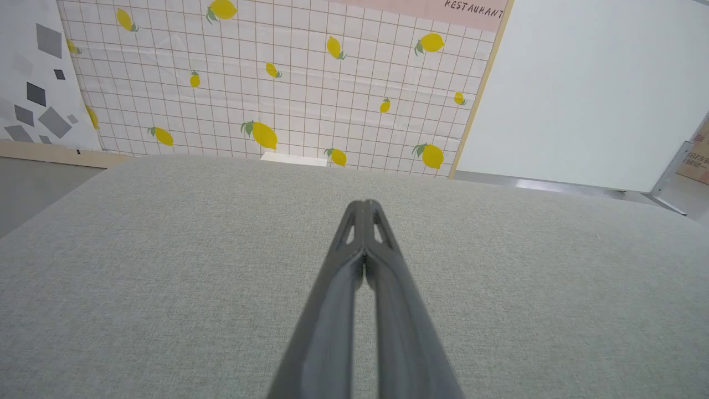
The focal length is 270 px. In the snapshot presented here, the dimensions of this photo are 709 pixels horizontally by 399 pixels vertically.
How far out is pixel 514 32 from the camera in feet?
2.999

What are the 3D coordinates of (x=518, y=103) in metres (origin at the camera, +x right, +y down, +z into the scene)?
(0.646, -0.333, 1.044)

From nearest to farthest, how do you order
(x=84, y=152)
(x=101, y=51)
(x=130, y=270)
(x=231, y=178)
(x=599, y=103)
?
(x=130, y=270), (x=231, y=178), (x=101, y=51), (x=84, y=152), (x=599, y=103)

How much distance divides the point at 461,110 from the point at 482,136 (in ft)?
0.971

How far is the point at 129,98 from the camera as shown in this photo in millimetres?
831

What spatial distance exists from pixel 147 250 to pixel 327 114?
707mm

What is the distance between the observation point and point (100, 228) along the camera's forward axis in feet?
0.865

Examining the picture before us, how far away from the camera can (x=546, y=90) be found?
101.8 cm

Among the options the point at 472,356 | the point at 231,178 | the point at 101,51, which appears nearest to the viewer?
the point at 472,356

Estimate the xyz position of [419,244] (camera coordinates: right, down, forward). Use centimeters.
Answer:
(7.2, 6.0, 29.1)

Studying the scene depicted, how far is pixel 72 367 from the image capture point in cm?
15.9

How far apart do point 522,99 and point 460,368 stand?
113.3 centimetres

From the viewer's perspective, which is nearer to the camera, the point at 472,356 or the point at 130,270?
the point at 472,356

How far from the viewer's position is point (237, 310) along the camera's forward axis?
20.5cm

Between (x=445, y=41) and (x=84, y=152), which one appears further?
(x=84, y=152)

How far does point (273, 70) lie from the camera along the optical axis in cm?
80.3

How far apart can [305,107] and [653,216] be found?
862mm

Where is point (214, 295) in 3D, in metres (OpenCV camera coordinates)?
(-0.110, 0.085, 0.212)

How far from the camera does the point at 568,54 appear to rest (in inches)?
37.46

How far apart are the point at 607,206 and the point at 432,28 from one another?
0.614 meters

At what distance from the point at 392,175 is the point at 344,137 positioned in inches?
19.96

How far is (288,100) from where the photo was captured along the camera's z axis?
84.9 cm

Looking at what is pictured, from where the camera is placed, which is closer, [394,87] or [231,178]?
[231,178]
